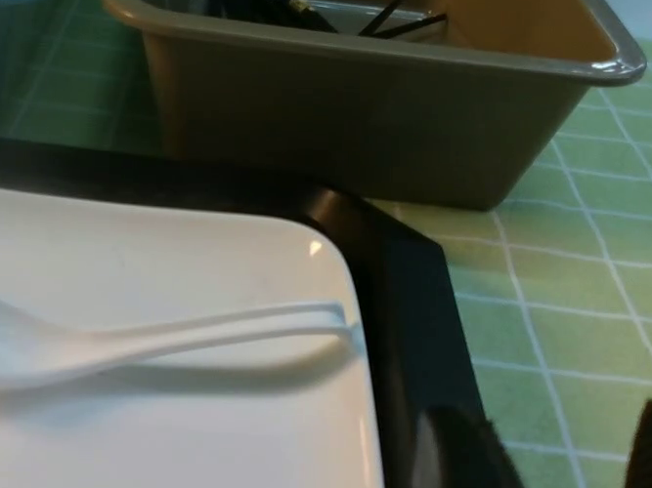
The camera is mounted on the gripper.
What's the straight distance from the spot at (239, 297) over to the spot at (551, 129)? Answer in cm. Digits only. 14
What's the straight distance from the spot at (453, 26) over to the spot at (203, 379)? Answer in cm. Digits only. 33
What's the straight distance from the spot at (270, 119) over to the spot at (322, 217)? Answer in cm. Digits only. 5
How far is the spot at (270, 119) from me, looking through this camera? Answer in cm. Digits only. 35
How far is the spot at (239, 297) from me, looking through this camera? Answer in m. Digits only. 0.32
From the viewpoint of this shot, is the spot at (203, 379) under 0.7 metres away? yep
